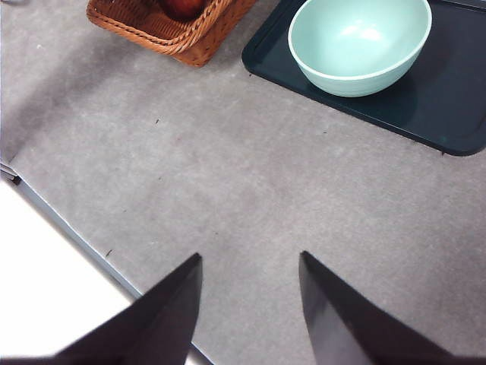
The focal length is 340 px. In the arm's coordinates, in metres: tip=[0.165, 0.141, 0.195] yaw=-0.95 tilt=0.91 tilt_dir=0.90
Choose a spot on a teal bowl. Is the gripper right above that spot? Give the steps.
Teal bowl: pixel (353, 47)
Where the gripper would land: (322, 320)
Error right in the image ≈ 0.058 m
Error up in the image ≈ 0.265 m
Image right, in the arm's axes = (cos(yaw), sin(yaw)) = (cos(-0.95), sin(-0.95)) = (0.582, -0.813)
Image up, in the arm's axes = (-sin(yaw), cos(yaw)) = (0.813, 0.582)
Move = error right * image right + error up * image up = 0.058 * (0.582, -0.813) + 0.265 * (0.813, 0.582) = (0.249, 0.107) m
New position = tip + move = (0.165, 0.141) + (0.249, 0.107) = (0.414, 0.248) m
Length of the move = sqrt(0.249^2 + 0.107^2) = 0.271 m
Lined up (within 0.02 m)? 0.271 >= 0.02, so no
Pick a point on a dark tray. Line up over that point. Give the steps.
Dark tray: pixel (434, 106)
Where the gripper would land: (322, 320)
Error right in the image ≈ 0.117 m
Error up in the image ≈ 0.176 m
Image right, in the arm's axes = (cos(yaw), sin(yaw)) = (cos(-0.95), sin(-0.95)) = (0.582, -0.813)
Image up, in the arm's axes = (-sin(yaw), cos(yaw)) = (0.813, 0.582)
Move = error right * image right + error up * image up = 0.117 * (0.582, -0.813) + 0.176 * (0.813, 0.582) = (0.211, 0.007) m
New position = tip + move = (0.165, 0.141) + (0.211, 0.007) = (0.376, 0.148) m
Length of the move = sqrt(0.211^2 + 0.007^2) = 0.211 m
Lined up before moving (within 0.02 m)? 0.211 >= 0.02, so no
